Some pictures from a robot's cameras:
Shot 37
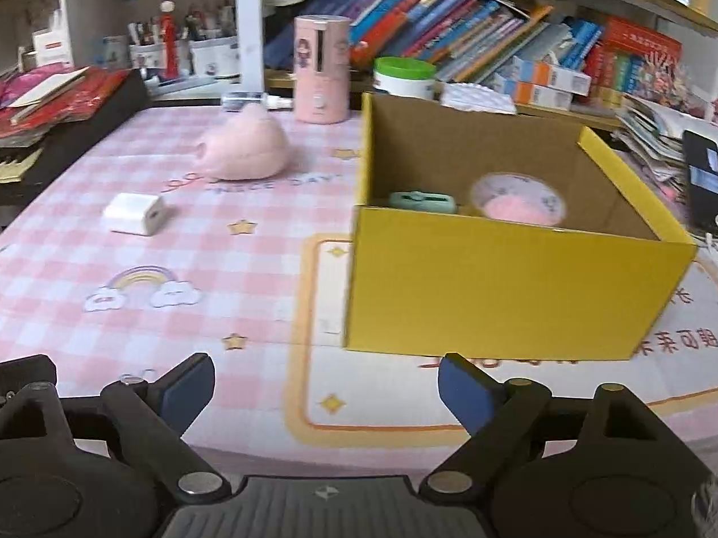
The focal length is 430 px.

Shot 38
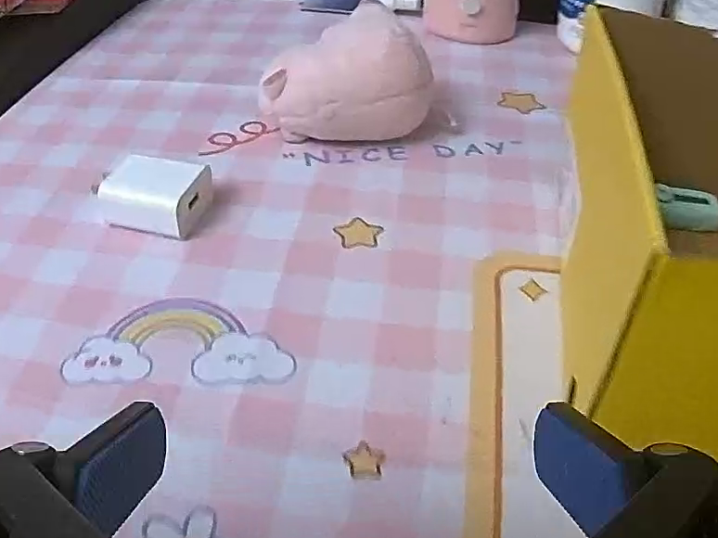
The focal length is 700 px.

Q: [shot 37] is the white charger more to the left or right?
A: left
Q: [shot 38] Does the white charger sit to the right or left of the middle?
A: left
